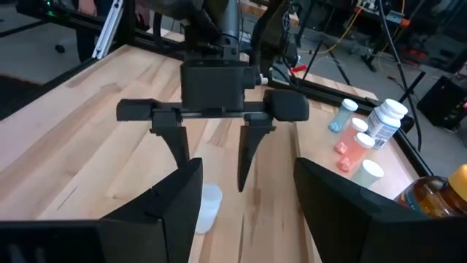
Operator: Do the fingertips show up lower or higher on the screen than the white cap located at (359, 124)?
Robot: lower
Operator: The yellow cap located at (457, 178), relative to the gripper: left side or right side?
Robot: right
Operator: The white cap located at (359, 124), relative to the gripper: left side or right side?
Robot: right
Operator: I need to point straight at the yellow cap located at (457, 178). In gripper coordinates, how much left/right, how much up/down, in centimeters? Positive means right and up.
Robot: 17.7, -4.9
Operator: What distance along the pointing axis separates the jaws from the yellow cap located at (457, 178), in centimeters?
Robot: 7.4
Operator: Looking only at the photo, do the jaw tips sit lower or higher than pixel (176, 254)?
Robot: higher
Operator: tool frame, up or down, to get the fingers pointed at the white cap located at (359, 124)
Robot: down
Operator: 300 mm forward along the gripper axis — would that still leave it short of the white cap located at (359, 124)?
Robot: no
